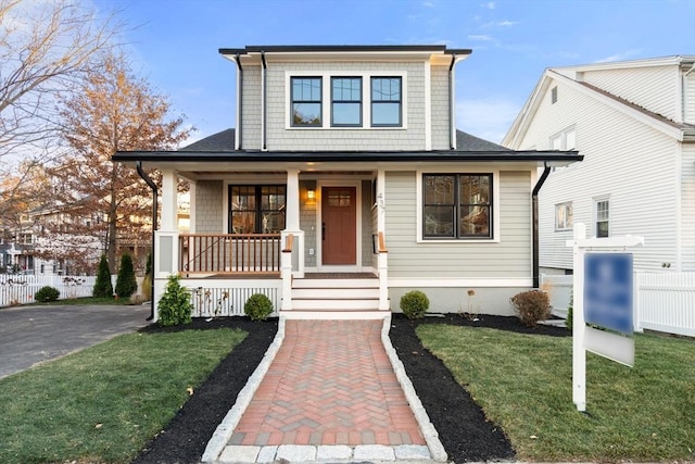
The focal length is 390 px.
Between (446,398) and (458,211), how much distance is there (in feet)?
19.3

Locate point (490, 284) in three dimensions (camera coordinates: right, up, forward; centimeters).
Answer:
(338, -123, 922)

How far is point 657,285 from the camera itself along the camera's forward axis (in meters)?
8.53

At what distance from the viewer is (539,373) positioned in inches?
191

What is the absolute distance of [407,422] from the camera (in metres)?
3.68

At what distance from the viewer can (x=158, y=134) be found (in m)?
16.0

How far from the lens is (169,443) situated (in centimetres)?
324

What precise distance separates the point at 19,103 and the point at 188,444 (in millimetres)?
8727

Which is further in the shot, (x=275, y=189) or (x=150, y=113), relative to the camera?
(x=150, y=113)

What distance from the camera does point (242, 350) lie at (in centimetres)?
601

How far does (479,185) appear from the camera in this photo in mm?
9398

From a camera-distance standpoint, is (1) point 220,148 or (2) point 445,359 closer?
(2) point 445,359

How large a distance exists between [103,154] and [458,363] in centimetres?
1546

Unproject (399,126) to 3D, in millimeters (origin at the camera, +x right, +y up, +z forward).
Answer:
(1325, 2705, 10008)

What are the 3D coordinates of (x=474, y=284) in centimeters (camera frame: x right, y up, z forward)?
(299, -123, 920)

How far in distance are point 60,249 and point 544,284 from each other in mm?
17507

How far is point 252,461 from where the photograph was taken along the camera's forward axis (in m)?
3.01

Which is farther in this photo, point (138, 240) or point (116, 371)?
point (138, 240)

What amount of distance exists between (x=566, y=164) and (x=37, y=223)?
16678 millimetres

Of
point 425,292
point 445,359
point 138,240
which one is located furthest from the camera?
point 138,240

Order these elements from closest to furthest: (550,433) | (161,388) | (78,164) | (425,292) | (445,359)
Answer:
(550,433), (161,388), (445,359), (425,292), (78,164)

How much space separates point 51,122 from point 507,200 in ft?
34.8

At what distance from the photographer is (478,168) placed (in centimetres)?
924
